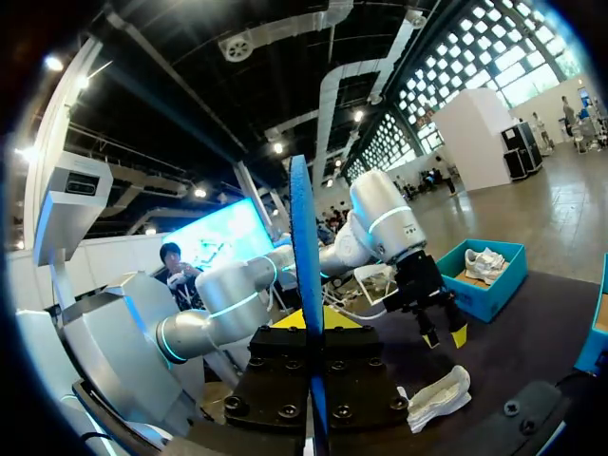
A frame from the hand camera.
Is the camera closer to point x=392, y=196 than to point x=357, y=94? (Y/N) Y.
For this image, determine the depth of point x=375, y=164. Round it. 7.8 m.
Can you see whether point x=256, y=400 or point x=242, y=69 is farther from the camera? Point x=242, y=69.
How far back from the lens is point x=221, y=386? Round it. 1.8 m.
